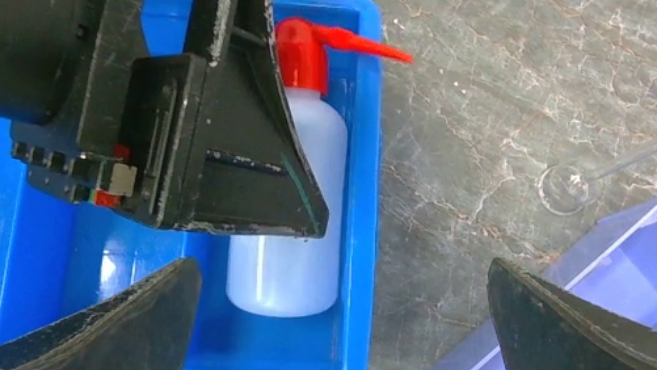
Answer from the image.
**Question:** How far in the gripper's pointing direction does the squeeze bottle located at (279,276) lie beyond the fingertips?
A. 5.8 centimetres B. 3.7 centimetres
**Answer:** A. 5.8 centimetres

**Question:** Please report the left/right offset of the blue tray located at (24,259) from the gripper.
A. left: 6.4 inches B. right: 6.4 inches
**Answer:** A. left: 6.4 inches

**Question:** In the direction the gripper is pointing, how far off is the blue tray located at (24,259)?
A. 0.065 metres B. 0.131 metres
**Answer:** A. 0.065 metres

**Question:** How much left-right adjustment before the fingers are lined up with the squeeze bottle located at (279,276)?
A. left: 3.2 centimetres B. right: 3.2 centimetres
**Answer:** A. left: 3.2 centimetres

